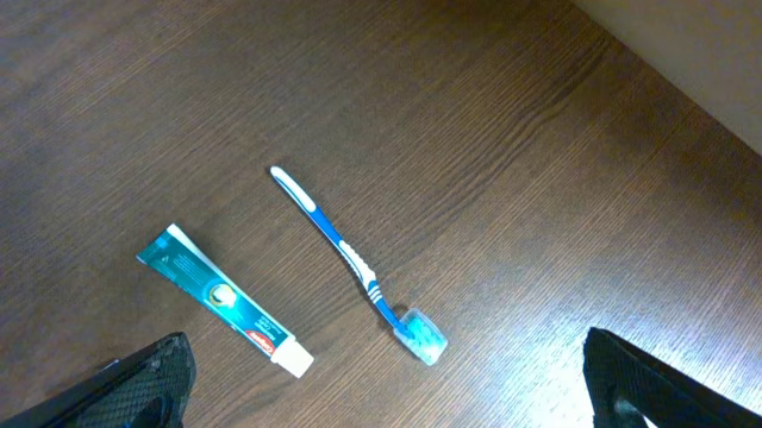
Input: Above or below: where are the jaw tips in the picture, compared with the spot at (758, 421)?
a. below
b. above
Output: b.
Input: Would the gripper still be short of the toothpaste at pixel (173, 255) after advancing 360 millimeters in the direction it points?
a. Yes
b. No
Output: b.
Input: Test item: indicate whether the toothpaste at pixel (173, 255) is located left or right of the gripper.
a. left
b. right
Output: a.
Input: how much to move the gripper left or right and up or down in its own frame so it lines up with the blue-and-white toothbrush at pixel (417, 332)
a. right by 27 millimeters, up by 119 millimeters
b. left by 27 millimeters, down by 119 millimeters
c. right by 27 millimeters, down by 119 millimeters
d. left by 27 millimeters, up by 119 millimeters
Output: c.
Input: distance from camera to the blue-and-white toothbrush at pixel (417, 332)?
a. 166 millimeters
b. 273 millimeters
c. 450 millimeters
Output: b.
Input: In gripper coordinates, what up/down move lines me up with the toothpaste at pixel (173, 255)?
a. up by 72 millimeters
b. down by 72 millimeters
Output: b.
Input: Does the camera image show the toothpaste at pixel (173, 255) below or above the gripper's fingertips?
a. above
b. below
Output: a.
